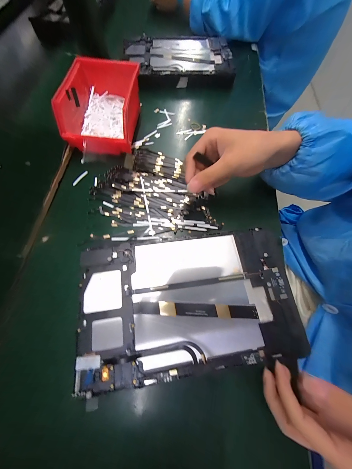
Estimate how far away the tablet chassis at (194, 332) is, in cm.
20.4
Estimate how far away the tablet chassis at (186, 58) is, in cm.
40.1
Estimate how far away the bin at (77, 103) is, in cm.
29.9
